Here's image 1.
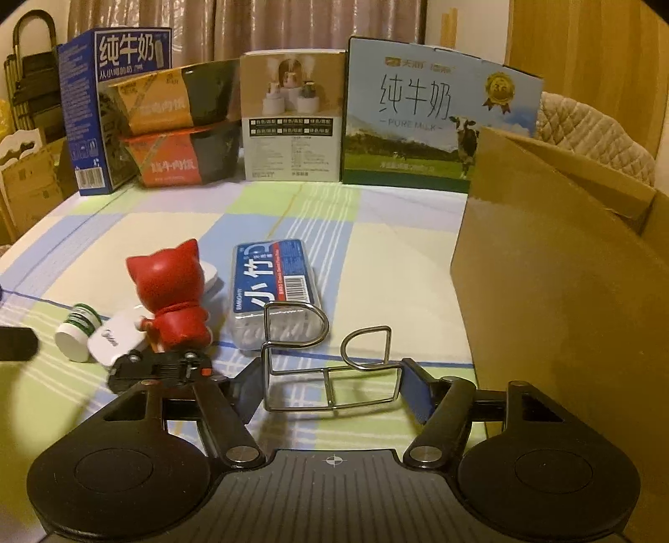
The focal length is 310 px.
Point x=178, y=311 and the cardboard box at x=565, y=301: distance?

As the crow flies, point x=178, y=311 to the cardboard box at x=565, y=301 is 18.8 centimeters.

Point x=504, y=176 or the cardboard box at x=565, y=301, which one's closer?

From the camera's viewpoint, the closer of the cardboard box at x=565, y=301 and point x=504, y=176 is the cardboard box at x=565, y=301.

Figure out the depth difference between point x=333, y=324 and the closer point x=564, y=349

From the camera, point x=333, y=324 is more distant than point x=564, y=349 by 12.0 centimeters.

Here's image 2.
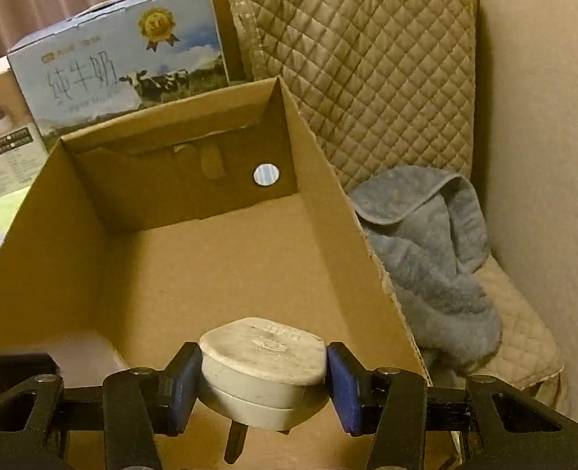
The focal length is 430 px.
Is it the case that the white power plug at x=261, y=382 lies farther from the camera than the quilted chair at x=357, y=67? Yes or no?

No

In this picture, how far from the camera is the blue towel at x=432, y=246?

The blue towel at x=432, y=246 is at a depth of 67.6 centimeters.

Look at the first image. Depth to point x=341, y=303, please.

In camera coordinates, point x=341, y=303 has a depth of 22.1 centimeters.

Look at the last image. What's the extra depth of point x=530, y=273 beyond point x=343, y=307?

The difference in camera distance, point x=530, y=273 minus point x=343, y=307, is 46.9 centimeters.

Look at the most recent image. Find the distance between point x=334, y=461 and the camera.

From the lens, point x=334, y=461 is about 22.7 centimeters away.

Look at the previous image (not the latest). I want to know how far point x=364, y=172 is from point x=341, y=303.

Going straight from point x=364, y=172 to point x=341, y=303 covers 23.0 centimeters.

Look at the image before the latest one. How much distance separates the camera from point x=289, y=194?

Point x=289, y=194 sits 36.0 centimeters from the camera.

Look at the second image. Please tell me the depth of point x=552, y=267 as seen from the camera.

From where the picture was taken, point x=552, y=267 is about 69.7 centimeters away.

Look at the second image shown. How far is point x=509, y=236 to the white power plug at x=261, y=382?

In the real scene, point x=509, y=236 and the white power plug at x=261, y=382 are separated by 85.7 centimeters, point to point.

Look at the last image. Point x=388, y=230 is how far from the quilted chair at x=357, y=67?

The 3D distance between the quilted chair at x=357, y=67 and point x=388, y=230 comes to 27.0 centimeters.

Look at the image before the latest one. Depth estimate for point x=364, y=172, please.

Relative to the camera, point x=364, y=172 sits at a depth of 38.3 centimeters.

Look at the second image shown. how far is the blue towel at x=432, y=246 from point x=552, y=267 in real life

The Euclidean distance from point x=552, y=267 to the blue towel at x=432, y=246 measures 26.1 centimeters.

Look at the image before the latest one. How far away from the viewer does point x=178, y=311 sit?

Point x=178, y=311 sits 16.5 centimeters from the camera.

